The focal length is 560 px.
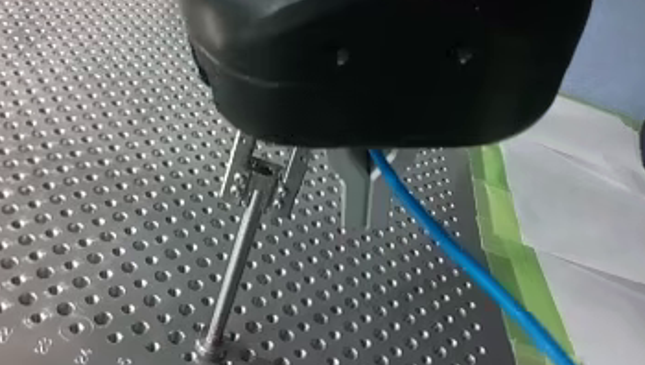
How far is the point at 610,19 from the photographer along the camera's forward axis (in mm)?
1092

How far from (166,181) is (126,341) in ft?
0.465

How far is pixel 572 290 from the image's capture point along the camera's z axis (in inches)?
17.91

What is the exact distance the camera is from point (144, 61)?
536 millimetres

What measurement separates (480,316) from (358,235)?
0.105 metres

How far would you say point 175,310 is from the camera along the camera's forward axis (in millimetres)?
320

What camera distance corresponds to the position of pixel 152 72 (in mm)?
527

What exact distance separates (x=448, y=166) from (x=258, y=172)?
0.354 m

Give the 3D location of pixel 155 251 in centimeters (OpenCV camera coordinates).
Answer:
(-10.4, 4.3, 35.0)

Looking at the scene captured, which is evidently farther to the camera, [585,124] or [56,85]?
[585,124]

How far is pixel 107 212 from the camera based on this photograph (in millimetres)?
365

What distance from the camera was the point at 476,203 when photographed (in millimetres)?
516

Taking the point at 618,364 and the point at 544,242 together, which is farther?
the point at 544,242

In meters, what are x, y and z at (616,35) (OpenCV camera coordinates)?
(0.551, -0.274, 1.062)

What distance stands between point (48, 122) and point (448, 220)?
32.8 centimetres

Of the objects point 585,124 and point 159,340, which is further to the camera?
point 585,124

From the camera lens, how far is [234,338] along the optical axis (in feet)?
1.046

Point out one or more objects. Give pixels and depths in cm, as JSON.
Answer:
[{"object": "thin steel post", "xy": [234, 266], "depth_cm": 26.9}, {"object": "forked metal clip", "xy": [262, 174], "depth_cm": 23.8}]
